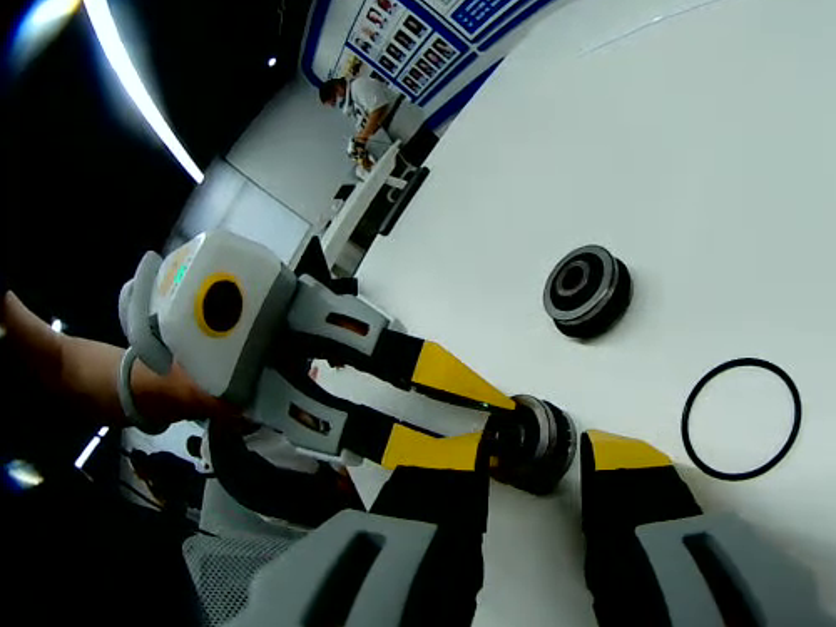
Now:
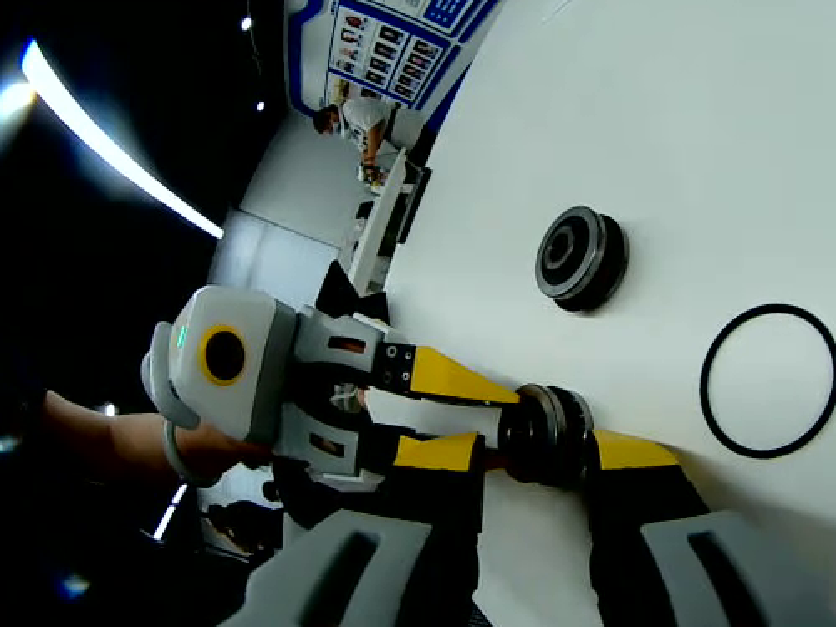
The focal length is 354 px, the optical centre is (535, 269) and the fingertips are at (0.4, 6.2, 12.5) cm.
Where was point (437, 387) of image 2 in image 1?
[438, 382]
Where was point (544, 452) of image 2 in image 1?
[532, 459]
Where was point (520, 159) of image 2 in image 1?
[532, 185]
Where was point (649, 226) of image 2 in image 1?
[653, 273]
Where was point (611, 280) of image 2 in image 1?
[613, 315]
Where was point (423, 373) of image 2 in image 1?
[427, 367]
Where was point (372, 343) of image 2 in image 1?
[376, 327]
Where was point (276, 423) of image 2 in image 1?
[254, 386]
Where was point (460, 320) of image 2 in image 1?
[442, 323]
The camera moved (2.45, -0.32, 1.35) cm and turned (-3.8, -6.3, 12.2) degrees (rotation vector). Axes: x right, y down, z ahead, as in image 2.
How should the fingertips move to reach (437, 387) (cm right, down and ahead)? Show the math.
Match in image 1: (438, 382)
Lens distortion: small
Corrected for the turn = (438, 382) rotated by (3.8, 6.3, -12.2) degrees = (502, 368)
Parallax in x = 502 - 437 = 65 px
Pixels from centre = 502 - 535 = -33 px
Depth = (focal length * move right - pixels from centre * move ahead) / parallax = (354 * 2.45 - (-33) * 1.35) / 65 = (867.3 - (-44.55)) / 65 = 911.85 / 65 = 14.0 cm
Right of the camera ~ -4.1 cm
Down from the camera ~ 5.0 cm
From the fingertips = (right, down, depth) - fingertips = (-4.1, 5.0, 14.0) - (0.4, 6.2, 12.5) = (-4.5, -1.2, 1.5) cm
If I closed now, would that point be between the fingertips? maybe
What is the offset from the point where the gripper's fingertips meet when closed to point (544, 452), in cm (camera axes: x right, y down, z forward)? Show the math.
Match in image 1: (532, 459)
Lens distortion: noticeable, but triangulation still works here
Corrected for the turn = (532, 459) rotated by (3.8, 6.3, -12.2) degrees = (607, 424)
Parallax in x = 607 - 544 = 63 px
Pixels from centre = 607 - 535 = 72 px
Depth = (focal length * move right - pixels from centre * move ahead) / parallax = (354 * 2.45 - 72 * 1.35) / 63 = (867.3 - 97.2) / 63 = 770.1 / 63 = 12.2 cm
Right of the camera ~ 0.4 cm
Down from the camera ~ 7.0 cm
From the fingertips = (right, down, depth) - fingertips = (0.4, 7.0, 12.2) - (0.4, 6.2, 12.5) = (0.0, 0.8, -0.3) cm
If I closed now, would that point be between the fingertips? yes
